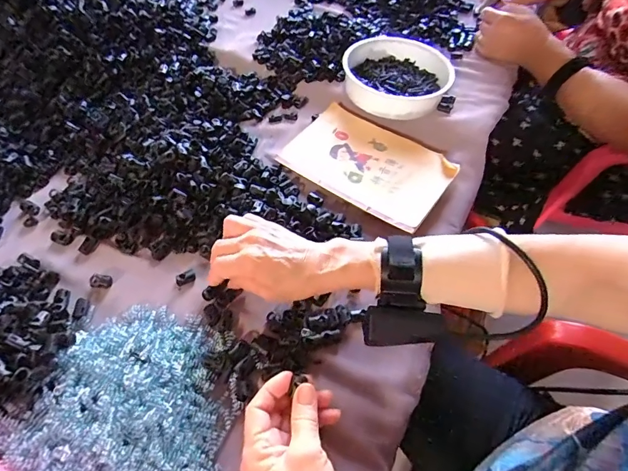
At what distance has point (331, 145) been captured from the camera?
0.546m

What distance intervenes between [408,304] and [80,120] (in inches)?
19.39

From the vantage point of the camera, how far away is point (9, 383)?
321mm

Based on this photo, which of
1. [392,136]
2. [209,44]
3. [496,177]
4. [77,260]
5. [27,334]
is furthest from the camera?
[496,177]

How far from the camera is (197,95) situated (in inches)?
22.27

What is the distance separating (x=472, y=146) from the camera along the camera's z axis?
564mm

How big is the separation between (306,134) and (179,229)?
0.742 ft

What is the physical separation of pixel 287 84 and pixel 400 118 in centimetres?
18.8

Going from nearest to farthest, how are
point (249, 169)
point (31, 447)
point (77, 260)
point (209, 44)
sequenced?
point (31, 447)
point (77, 260)
point (249, 169)
point (209, 44)

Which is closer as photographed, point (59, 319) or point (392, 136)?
point (59, 319)

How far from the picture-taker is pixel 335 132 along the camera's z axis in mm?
557

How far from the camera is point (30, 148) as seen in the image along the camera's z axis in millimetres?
497

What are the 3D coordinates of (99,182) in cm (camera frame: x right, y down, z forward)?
(-25.4, -6.3, 45.7)

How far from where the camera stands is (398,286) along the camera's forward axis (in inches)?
13.87

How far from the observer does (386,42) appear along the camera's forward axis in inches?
24.87

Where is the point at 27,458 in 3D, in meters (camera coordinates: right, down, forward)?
(-0.222, 0.172, 0.307)

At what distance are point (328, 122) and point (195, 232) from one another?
0.256m

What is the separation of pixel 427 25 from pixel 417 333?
2.062ft

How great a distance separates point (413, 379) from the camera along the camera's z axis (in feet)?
1.263

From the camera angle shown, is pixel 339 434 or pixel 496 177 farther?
pixel 496 177

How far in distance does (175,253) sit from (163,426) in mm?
183

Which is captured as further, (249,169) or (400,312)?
(249,169)

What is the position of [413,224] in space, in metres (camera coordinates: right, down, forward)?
(0.117, -0.014, 0.463)
